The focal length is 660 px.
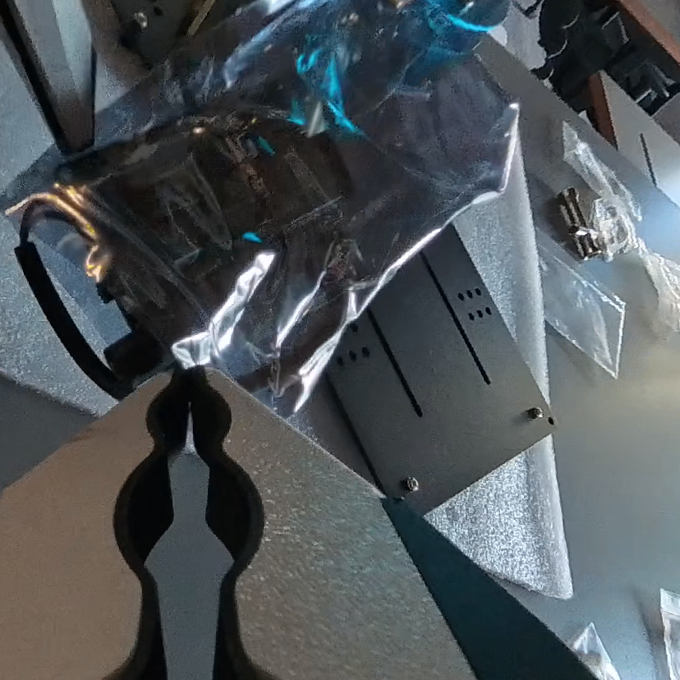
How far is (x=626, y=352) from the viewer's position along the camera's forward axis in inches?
17.31

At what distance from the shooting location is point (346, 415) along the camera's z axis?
23.3cm

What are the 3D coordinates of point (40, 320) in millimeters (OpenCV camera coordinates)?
(-84, -6, 174)

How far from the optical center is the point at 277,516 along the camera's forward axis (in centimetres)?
9.0

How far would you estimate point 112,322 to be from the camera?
166 mm

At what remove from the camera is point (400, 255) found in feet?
0.60

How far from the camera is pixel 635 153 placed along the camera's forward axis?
6.890 feet

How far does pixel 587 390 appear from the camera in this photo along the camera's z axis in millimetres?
386

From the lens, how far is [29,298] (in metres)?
0.17

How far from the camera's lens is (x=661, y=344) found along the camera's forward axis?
484 mm
